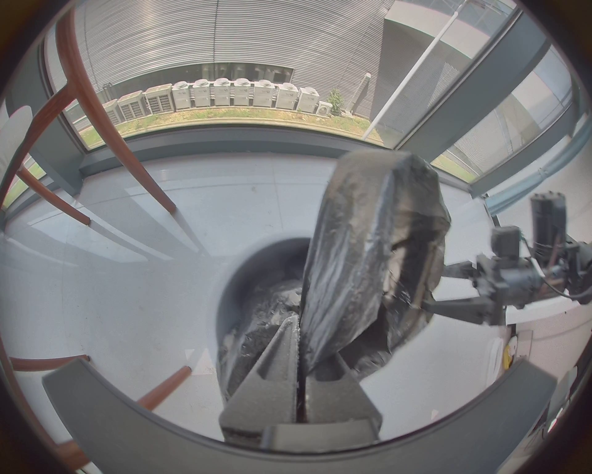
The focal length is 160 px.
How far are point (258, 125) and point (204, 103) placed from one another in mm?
199

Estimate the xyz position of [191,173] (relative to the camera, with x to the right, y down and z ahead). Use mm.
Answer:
(-331, -204, 436)

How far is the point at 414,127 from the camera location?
0.559m

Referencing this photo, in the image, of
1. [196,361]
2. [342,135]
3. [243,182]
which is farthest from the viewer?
[342,135]

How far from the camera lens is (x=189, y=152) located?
1.434 feet

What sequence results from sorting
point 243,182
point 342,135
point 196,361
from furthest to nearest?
point 342,135, point 243,182, point 196,361

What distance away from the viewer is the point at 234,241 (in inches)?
16.18

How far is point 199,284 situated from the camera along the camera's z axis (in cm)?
35.2

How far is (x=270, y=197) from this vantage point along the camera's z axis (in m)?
0.482

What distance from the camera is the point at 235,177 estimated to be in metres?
0.472

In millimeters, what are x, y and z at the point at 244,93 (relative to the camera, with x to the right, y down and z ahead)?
(-157, -439, 374)

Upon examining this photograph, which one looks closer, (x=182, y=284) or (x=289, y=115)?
(x=182, y=284)

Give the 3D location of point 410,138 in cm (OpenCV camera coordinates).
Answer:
(55.6, -48.2, 60.2)

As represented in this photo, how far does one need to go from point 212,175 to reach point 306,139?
1.173 ft

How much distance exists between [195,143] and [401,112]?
79.9 centimetres

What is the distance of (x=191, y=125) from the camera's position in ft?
1.358

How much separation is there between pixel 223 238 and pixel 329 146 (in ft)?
1.640

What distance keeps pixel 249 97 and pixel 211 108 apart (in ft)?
0.414

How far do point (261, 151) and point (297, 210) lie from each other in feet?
0.846

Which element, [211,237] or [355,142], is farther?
[355,142]

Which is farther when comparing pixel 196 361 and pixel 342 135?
pixel 342 135

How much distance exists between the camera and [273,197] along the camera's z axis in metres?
0.483

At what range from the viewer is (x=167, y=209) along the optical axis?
1.188ft
